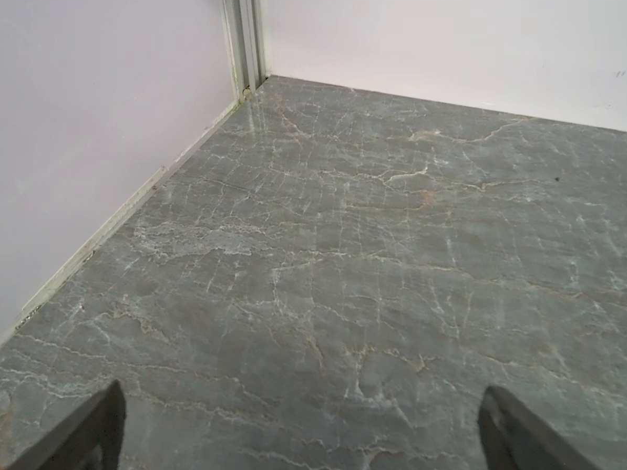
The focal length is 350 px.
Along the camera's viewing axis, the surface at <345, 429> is 0.19 m out.
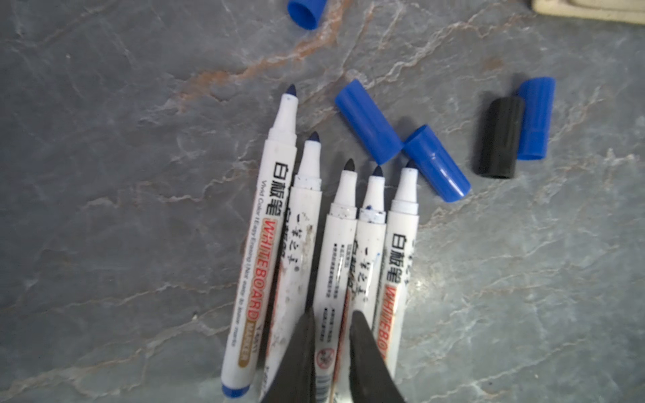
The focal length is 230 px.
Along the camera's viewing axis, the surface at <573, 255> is 0.12 m out.
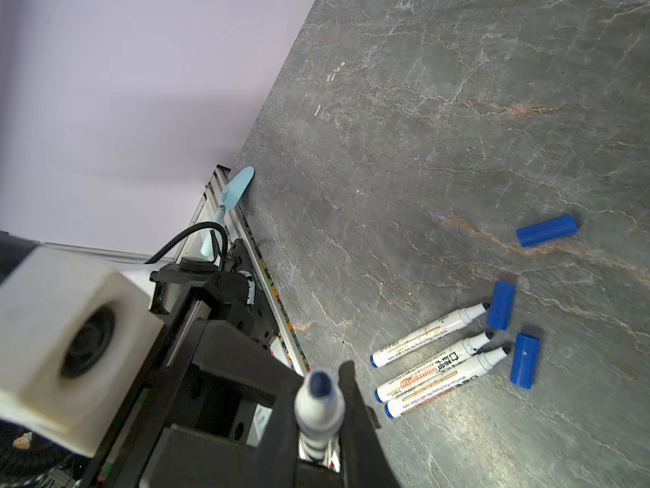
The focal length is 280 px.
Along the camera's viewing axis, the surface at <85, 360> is 0.07 m out.
